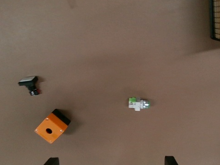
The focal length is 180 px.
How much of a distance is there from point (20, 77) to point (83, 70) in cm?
21.9

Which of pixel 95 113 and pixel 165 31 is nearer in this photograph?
pixel 165 31

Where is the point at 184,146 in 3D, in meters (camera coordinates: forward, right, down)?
(0.593, 0.260, 0.224)

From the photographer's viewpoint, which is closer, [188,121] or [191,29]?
[191,29]

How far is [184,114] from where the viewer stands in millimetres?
555

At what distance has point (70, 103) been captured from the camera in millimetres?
612

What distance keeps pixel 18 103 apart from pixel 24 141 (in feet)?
0.535

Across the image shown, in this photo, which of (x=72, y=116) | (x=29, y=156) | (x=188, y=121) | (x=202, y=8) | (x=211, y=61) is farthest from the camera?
(x=29, y=156)

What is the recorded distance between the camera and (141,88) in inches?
21.69

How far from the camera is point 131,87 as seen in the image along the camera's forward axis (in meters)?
0.556

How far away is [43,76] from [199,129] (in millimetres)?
545

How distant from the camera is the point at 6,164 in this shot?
75.9 centimetres

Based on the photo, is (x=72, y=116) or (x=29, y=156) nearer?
(x=72, y=116)

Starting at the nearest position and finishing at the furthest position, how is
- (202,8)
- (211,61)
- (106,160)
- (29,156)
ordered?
(202,8), (211,61), (106,160), (29,156)

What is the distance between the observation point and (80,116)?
0.624 meters

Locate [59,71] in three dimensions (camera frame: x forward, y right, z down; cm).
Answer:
(58.1, -15.8, -3.3)

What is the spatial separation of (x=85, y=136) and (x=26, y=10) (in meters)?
0.442

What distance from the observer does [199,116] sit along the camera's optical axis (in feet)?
1.800

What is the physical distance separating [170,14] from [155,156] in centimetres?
47.7

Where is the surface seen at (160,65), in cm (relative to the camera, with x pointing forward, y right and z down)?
(51.9, 14.8, -5.1)

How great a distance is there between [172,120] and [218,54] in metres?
0.245

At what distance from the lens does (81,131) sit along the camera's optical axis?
64.3 centimetres

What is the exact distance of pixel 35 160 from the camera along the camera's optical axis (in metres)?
0.727
